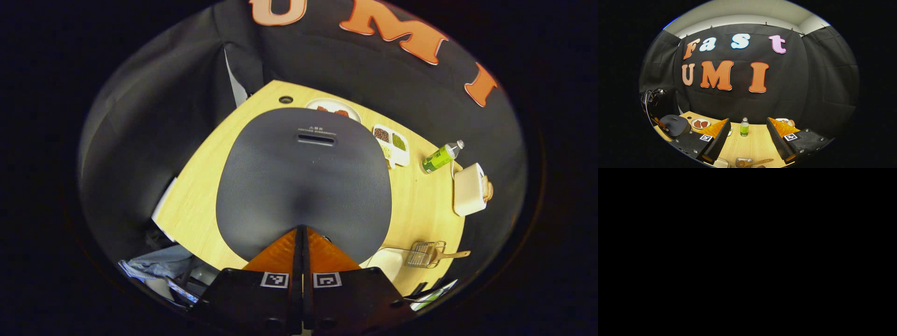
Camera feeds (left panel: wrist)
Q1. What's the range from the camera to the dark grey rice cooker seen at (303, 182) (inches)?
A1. 6.1

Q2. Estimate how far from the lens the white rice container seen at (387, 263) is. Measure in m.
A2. 0.251

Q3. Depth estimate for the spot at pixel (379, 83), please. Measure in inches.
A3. 16.6

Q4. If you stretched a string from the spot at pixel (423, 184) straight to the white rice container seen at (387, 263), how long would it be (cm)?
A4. 33.7

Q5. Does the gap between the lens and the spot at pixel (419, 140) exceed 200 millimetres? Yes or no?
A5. Yes

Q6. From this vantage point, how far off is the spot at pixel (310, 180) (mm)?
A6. 157

